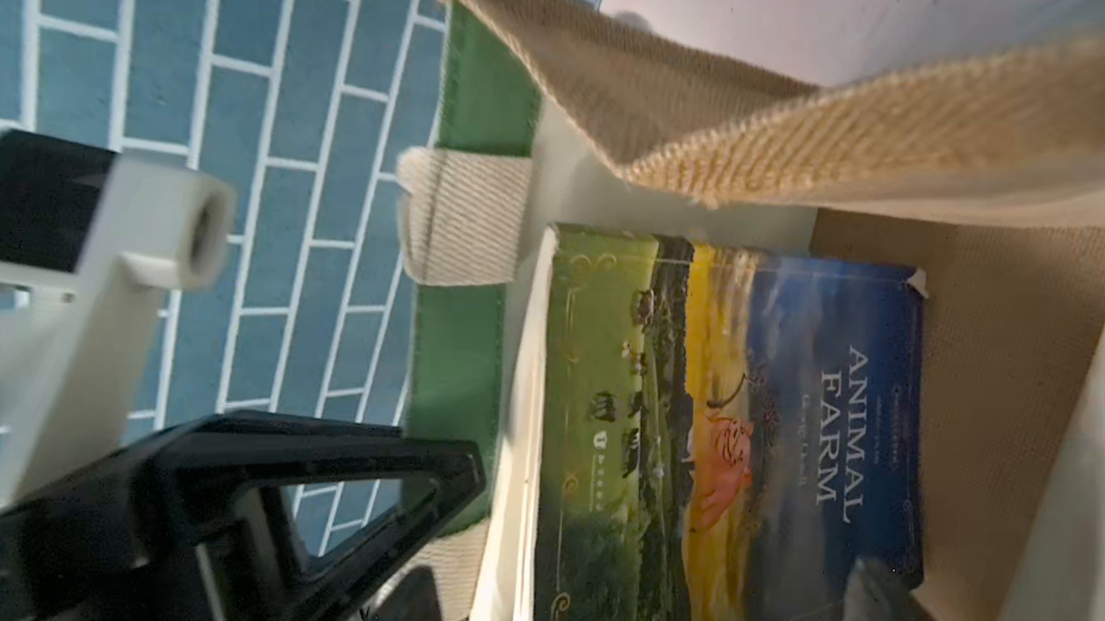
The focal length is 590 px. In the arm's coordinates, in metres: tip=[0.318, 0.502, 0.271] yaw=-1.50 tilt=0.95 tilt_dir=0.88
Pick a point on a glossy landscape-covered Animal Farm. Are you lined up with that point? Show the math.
Glossy landscape-covered Animal Farm: at (737, 432)
Where the gripper would land, going straight down: (1022, 420)
Offset right in the picture ≈ -0.056 m
Offset up in the picture ≈ 0.004 m
Picture right, in the arm's axes = (cos(yaw), sin(yaw)) = (cos(-1.50), sin(-1.50)) = (0.071, -0.997)
Picture up, in the arm's axes = (-sin(yaw), cos(yaw)) = (0.997, 0.071)
Move = offset right × picture right + offset up × picture up = -0.056 × (0.071, -0.997) + 0.004 × (0.997, 0.071) = (0.000, 0.056) m
Goal = tip + move = (0.318, 0.502) + (0.000, 0.056) = (0.318, 0.558) m
Length of the move = √(0.000² + 0.056²) = 0.056 m
Lined up (within 0.02 m)? 0.056 ≥ 0.02, so no
